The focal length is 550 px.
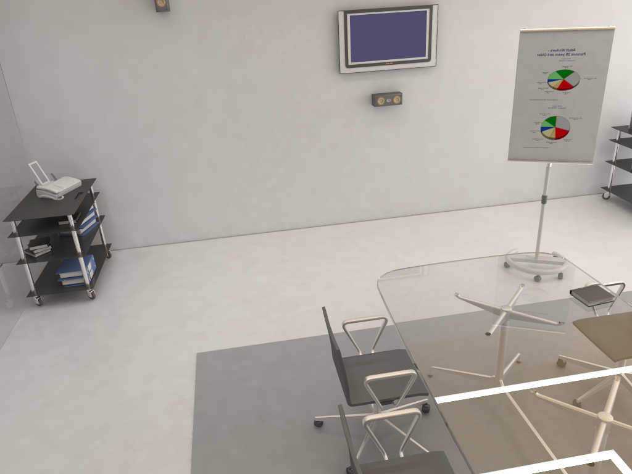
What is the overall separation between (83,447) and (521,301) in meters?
2.79

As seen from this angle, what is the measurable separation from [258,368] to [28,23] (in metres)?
3.72

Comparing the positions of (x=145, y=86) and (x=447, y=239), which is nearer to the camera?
(x=145, y=86)

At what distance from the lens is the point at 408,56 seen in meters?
5.54

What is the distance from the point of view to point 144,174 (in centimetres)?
564

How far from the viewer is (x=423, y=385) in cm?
307

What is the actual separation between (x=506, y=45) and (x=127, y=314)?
4.60 metres

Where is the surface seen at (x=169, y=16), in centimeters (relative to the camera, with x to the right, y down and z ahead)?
(-136, -205, 508)

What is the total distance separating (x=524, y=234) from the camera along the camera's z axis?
18.8 feet

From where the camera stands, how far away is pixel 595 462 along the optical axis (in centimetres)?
215

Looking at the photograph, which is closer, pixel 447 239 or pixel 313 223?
pixel 447 239

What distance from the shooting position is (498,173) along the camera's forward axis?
6314 mm

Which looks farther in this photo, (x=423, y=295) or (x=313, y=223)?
(x=313, y=223)

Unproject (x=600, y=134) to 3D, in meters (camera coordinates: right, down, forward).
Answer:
(3.29, -1.18, 6.33)

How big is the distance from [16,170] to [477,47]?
4691 mm

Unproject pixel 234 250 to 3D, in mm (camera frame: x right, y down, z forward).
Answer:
(-852, 146, 5744)

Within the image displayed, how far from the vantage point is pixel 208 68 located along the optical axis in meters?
5.32

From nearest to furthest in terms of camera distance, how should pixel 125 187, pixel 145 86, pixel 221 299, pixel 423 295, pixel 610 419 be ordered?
1. pixel 610 419
2. pixel 423 295
3. pixel 221 299
4. pixel 145 86
5. pixel 125 187

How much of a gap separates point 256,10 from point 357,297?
2861mm

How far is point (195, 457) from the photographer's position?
3218 mm

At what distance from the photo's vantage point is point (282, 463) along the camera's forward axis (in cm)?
314

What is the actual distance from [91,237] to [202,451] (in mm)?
2652

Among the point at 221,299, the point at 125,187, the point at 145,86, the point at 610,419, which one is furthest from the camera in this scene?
the point at 125,187
